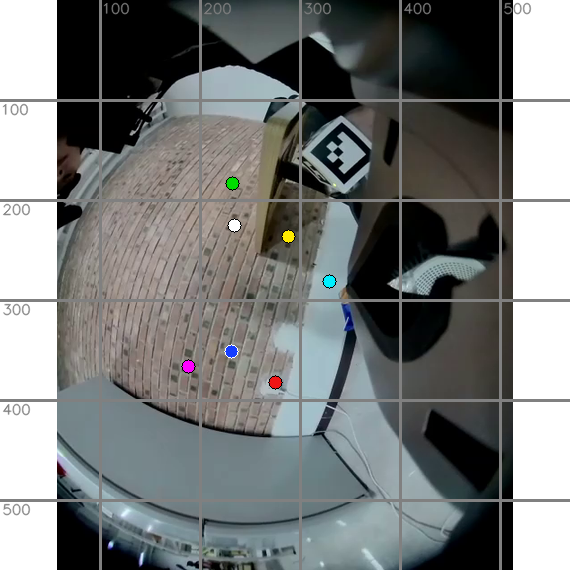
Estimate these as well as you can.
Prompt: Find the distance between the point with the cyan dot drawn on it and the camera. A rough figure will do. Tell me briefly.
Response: 0.81 meters, roughly.

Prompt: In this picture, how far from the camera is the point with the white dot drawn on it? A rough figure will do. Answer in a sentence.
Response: That's 0.72 meters.

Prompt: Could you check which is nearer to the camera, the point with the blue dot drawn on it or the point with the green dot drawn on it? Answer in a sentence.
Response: The nearer one is the point with the blue dot drawn on it.

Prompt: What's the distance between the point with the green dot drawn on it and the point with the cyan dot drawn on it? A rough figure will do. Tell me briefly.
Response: About 0.91 meters.

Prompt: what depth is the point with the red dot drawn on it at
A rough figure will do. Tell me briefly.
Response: Maybe 0.64 meters.

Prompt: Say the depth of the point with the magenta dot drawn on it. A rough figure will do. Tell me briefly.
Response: Depth: 0.55 meters.

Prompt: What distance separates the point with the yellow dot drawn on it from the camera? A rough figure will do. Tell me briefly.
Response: Around 0.80 meters.

